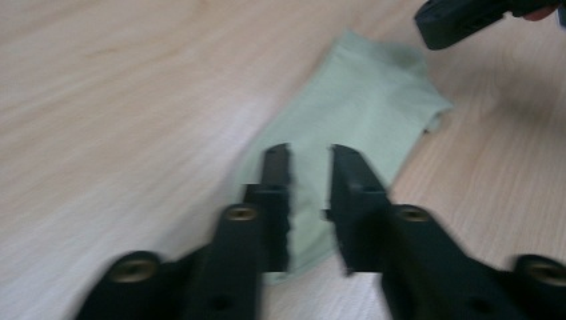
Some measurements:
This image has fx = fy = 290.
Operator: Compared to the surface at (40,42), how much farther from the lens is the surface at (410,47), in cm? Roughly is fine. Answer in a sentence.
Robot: The additional distance from the camera to the surface at (410,47), beyond the surface at (40,42), is 6 cm.
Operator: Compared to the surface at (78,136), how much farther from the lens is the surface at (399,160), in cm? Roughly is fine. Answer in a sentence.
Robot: The additional distance from the camera to the surface at (399,160), beyond the surface at (78,136), is 3 cm.
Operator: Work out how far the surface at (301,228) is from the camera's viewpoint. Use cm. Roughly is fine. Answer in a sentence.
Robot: The camera is separated from the surface at (301,228) by 15 cm.
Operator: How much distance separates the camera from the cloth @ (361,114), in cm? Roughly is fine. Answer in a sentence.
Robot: Looking through the camera, the cloth @ (361,114) is about 20 cm away.
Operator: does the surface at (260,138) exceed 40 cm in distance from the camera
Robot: Nope.
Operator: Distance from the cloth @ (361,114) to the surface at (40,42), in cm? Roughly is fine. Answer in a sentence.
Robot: The surface at (40,42) and the cloth @ (361,114) are 21 cm apart.
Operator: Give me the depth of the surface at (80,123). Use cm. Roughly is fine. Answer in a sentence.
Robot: Measured from the camera, the surface at (80,123) is 16 cm away.
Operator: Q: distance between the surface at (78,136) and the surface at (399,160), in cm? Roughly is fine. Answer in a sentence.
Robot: A straight line from the surface at (78,136) to the surface at (399,160) would be 19 cm long.
